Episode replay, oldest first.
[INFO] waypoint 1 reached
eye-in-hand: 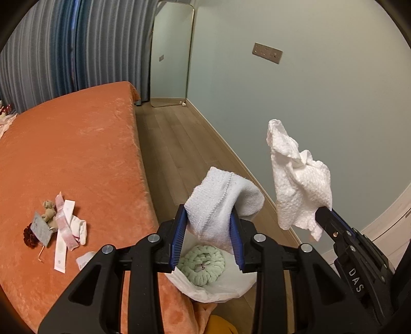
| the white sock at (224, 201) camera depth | 11.1 cm |
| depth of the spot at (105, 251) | 6.0 cm |
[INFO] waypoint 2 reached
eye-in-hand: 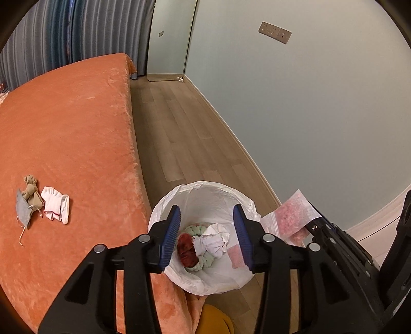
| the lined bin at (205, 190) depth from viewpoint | 38.1 cm |
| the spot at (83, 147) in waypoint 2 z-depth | 37.2 cm |
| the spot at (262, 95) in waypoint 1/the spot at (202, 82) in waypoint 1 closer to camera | the spot at (262, 95) in waypoint 1 |
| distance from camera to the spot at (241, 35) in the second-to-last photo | 88.6 cm |
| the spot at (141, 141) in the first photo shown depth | 135.8 cm |
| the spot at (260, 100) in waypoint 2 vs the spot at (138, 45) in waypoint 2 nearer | the spot at (260, 100) in waypoint 2 |
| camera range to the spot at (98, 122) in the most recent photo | 44.5 cm |
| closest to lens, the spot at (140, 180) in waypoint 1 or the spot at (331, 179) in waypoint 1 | the spot at (140, 180) in waypoint 1 |
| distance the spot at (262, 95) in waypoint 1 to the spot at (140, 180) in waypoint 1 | 90.5 cm |
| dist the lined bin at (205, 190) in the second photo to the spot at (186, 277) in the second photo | 20.8 cm |
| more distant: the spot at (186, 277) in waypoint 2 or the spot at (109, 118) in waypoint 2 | the spot at (109, 118) in waypoint 2 |
